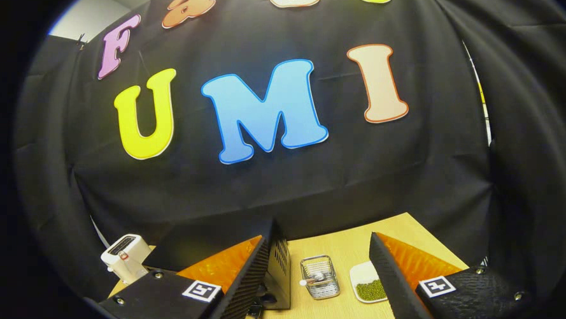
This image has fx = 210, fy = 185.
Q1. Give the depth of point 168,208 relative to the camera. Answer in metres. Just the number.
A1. 0.665

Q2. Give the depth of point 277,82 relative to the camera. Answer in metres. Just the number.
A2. 0.590

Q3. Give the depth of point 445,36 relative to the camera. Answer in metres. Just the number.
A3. 0.467

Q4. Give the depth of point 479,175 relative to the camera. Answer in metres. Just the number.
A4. 0.519

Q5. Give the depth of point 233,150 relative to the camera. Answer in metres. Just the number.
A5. 0.635

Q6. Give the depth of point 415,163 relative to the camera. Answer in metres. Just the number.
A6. 0.612

